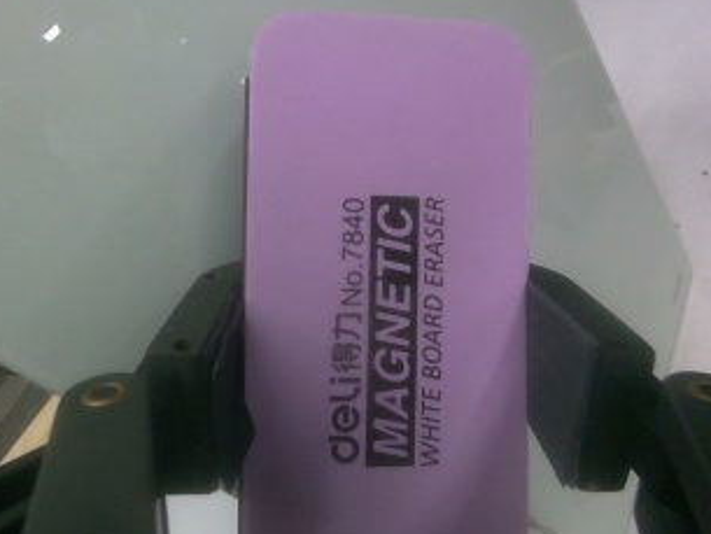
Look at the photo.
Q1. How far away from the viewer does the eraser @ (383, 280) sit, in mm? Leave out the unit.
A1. 85

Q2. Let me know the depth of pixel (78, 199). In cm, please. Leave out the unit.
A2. 9.7

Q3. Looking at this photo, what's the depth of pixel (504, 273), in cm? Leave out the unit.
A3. 8.7

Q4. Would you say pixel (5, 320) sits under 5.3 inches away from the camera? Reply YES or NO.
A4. YES

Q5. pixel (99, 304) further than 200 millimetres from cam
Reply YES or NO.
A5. NO

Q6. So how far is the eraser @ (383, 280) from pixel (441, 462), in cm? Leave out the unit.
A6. 3.1

